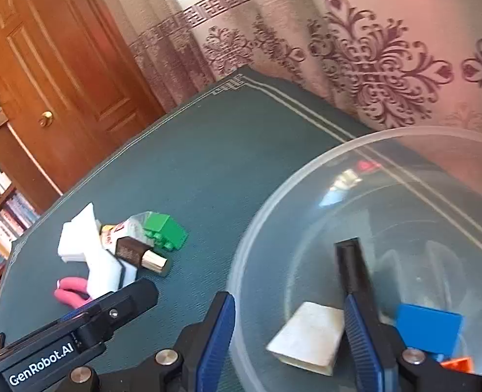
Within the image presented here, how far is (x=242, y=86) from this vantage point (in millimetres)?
560

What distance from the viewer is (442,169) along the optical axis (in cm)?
19.1

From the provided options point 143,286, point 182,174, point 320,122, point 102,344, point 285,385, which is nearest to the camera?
point 102,344

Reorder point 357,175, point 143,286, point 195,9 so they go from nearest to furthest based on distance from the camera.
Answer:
point 143,286 < point 357,175 < point 195,9

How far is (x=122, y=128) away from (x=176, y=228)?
4.095 feet

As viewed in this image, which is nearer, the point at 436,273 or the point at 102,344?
the point at 102,344

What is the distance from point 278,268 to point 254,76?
0.48m

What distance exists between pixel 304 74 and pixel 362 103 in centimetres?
13.5

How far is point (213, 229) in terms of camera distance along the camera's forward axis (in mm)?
279

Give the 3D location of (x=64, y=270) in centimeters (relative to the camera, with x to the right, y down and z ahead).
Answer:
(-27.1, 10.2, 38.5)

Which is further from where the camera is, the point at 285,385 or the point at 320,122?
the point at 320,122

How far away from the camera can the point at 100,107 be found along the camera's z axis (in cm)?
127.8

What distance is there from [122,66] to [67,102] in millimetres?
312

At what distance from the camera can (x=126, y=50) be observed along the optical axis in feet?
3.94

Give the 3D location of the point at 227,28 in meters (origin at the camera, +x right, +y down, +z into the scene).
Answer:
(-0.044, -0.372, 0.592)

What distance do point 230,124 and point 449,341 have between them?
0.40 m

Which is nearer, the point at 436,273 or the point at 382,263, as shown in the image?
the point at 436,273

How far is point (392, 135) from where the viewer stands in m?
0.20

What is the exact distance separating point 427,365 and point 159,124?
65.3cm

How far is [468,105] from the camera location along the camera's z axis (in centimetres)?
17.9

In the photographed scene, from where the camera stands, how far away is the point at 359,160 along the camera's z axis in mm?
216

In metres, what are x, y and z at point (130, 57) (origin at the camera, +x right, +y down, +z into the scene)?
(-0.529, -0.640, 1.224)

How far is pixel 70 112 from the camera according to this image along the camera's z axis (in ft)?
4.05
